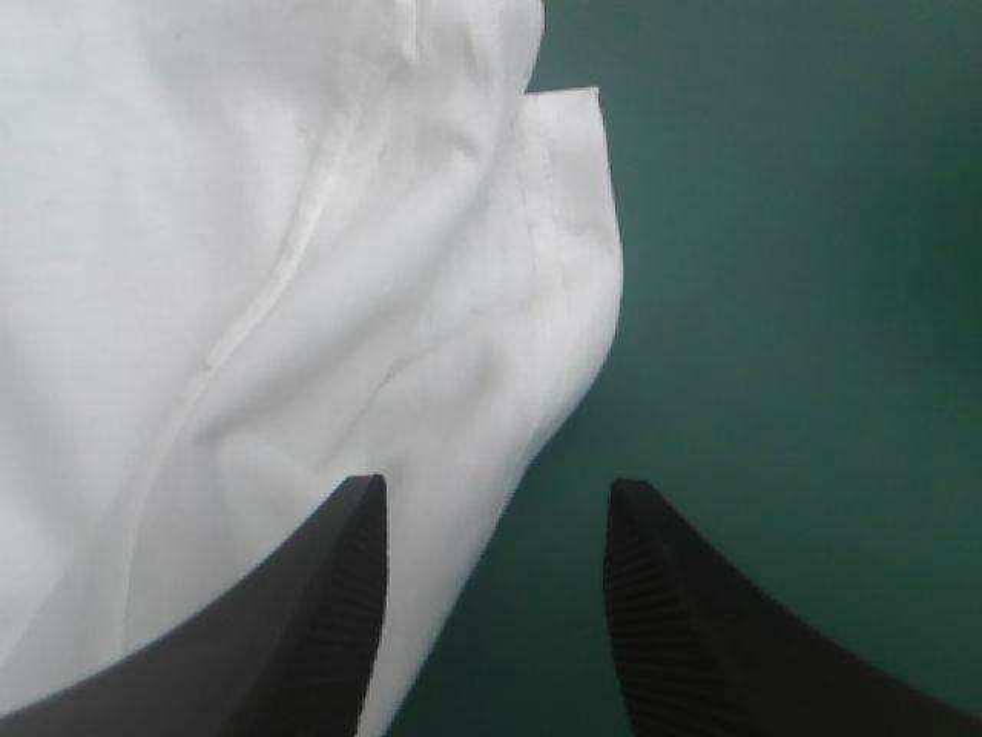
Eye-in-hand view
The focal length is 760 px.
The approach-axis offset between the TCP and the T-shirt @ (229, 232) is 7.1 centimeters.
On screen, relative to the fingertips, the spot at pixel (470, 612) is lower.
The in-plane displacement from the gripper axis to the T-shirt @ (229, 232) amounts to 6.2 centimeters to the left and 3.2 centimeters up.
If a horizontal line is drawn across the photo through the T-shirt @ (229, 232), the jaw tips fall below it.
